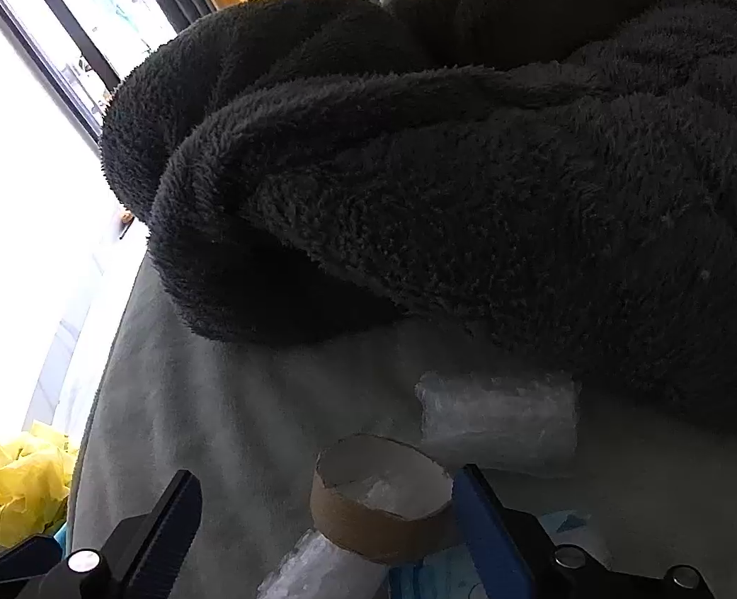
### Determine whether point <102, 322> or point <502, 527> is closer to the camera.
point <502, 527>

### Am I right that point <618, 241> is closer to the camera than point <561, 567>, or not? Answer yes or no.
no

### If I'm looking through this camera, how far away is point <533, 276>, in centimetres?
approximately 12.7 cm

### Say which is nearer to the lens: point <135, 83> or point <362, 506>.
point <362, 506>

